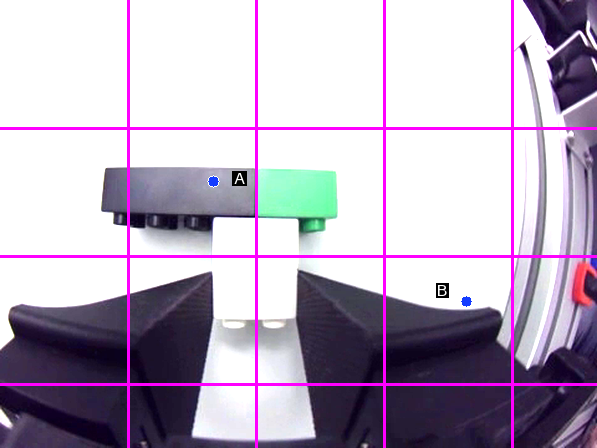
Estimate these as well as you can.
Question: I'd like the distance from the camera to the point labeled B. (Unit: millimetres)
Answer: 151 mm

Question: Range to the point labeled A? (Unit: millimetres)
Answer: 104 mm

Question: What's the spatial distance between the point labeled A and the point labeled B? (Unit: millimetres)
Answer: 162 mm

